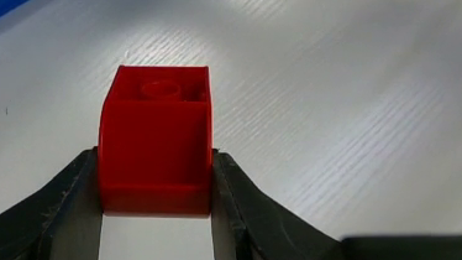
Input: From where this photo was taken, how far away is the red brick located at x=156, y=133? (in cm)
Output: 13.9
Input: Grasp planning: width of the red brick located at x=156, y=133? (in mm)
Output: 32
